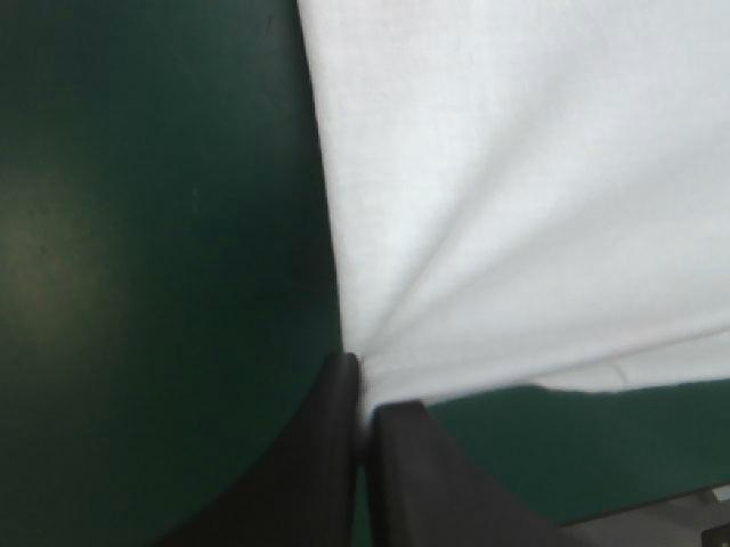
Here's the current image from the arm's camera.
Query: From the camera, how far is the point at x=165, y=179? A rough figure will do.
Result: about 0.20 meters
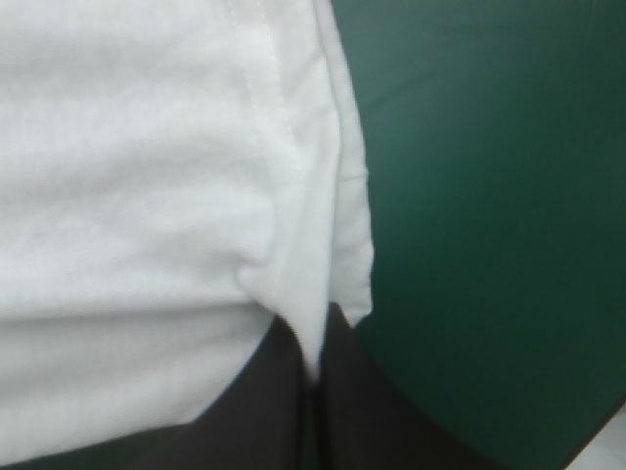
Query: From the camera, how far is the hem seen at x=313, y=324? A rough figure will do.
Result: about 0.10 meters
